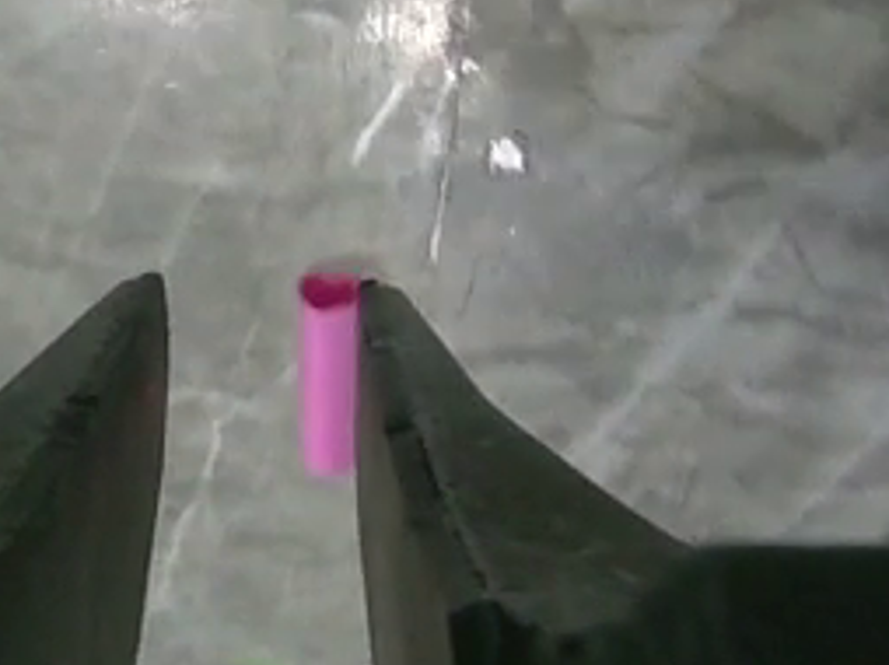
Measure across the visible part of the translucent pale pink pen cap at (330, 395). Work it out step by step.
True span ≈ 3.3 cm
Edge pixels: (330, 274), (330, 477)
Span in the image = 477 - 274 = 203 px
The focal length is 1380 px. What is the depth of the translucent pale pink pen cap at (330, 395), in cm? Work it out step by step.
Distance from the camera = focal length · true span / span in the image = 1380 · 3.3 / 203 = 22.4 cm
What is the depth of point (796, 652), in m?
0.03
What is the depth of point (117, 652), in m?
0.12
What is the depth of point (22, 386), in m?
0.11
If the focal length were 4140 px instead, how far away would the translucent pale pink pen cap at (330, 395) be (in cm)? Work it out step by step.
Distance from the camera = focal length · true span / span in the image = 4140 · 3.3 / 203 = 67.3 cm
